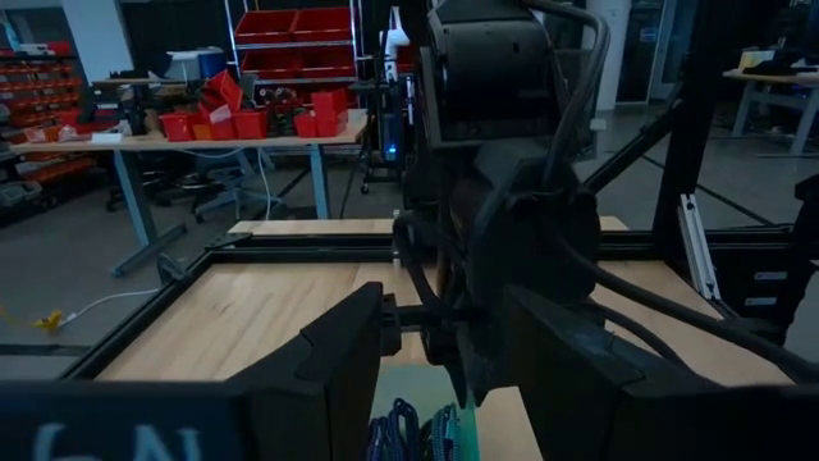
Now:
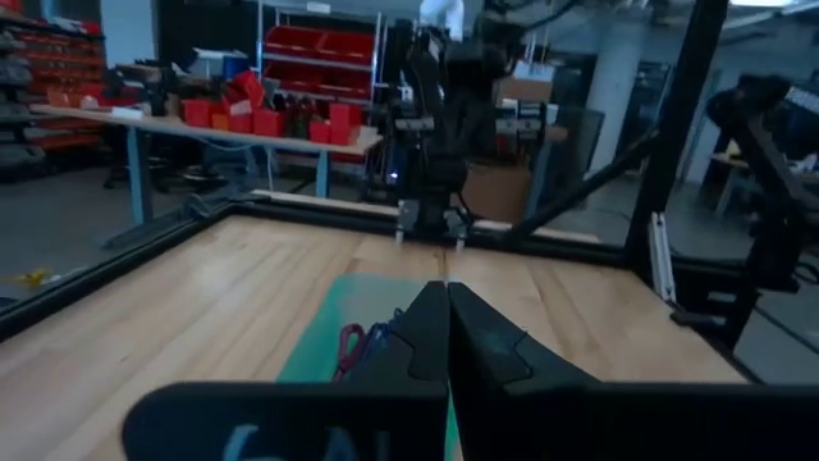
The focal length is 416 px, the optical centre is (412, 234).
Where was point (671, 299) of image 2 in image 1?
[714, 296]
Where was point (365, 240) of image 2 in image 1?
[360, 272]
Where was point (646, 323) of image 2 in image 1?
[692, 340]
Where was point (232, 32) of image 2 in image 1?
[203, 25]
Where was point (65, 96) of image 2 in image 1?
[42, 132]
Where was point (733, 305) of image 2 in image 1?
[785, 283]
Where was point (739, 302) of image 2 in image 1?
[790, 279]
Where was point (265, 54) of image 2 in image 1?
[239, 46]
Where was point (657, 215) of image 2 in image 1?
[686, 198]
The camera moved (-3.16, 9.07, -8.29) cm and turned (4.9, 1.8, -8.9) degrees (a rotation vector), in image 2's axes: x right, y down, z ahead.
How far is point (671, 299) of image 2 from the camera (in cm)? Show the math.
Match in image 1: (714, 296)
Lens distortion: small
Without the rotation = (714, 296) rotated by (-4.9, -1.8, 8.9) degrees = (685, 376)
Parallax in y = 376 - 299 = 77 px
Pixels from centre = 376 - 234 = 142 px
Depth = (focal length · move down - pixels from centre · move ahead) / parallax = (416 · 9.07 - 142 · (-8.29)) / 77 = (3773.12 - (-1177.18)) / 77 = 4950.3 / 77 = 64.3 cm
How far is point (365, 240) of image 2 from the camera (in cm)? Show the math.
Match in image 1: (360, 272)
Lens distortion: small
Without the rotation = (360, 272) rotated by (-4.9, -1.8, 8.9) degrees = (338, 299)
Parallax in y = 299 - 240 = 59 px
Pixels from centre = 299 - 234 = 65 px
Depth = (focal length · move down - pixels from centre · move ahead) / parallax = (416 · 9.07 - 65 · (-8.29)) / 59 = (3773.12 - (-538.85)) / 59 = 4311.97 / 59 = 73.1 cm
